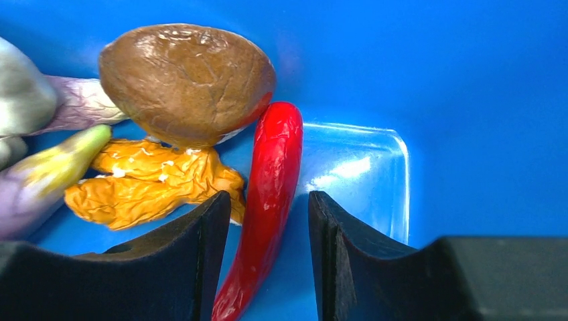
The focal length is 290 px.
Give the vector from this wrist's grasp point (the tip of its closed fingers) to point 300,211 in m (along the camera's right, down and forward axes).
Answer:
(0.017, 0.010, 0.017)

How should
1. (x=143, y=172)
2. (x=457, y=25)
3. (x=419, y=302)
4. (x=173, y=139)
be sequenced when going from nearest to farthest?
1. (x=419, y=302)
2. (x=457, y=25)
3. (x=173, y=139)
4. (x=143, y=172)

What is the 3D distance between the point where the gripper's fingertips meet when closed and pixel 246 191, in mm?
19

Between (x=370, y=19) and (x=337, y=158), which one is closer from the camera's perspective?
(x=370, y=19)

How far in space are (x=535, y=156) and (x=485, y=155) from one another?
2.2 centimetres

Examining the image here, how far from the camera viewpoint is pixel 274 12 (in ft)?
0.319

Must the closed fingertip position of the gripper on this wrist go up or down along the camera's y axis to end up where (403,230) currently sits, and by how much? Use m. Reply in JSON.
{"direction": "down", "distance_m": 0.021}

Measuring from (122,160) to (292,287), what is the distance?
0.375ft

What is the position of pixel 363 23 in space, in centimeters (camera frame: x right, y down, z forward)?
(2.7, -4.7, 9.8)

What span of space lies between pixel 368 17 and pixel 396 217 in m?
0.112

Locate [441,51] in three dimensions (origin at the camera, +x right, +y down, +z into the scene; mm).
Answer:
(58, -41, 106)

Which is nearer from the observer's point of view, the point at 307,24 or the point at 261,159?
the point at 307,24

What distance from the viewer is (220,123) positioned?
4.62 inches

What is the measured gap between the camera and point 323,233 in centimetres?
10.5

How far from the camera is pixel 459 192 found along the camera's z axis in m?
0.139

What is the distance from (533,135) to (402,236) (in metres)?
0.084

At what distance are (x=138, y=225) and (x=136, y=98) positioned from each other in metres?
0.086

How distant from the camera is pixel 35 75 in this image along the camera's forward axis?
12.4cm

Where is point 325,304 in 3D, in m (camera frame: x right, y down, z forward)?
(0.015, 0.049, 0.101)

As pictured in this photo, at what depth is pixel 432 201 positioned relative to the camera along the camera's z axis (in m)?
0.156

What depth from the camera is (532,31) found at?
88 millimetres

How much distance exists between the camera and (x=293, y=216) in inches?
6.51

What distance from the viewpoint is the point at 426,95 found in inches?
5.30

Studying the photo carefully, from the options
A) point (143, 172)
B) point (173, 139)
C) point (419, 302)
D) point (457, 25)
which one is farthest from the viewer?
point (143, 172)

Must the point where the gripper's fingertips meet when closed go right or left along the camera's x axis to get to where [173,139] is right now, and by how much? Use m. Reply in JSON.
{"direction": "left", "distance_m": 0.040}

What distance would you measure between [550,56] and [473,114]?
0.037 m
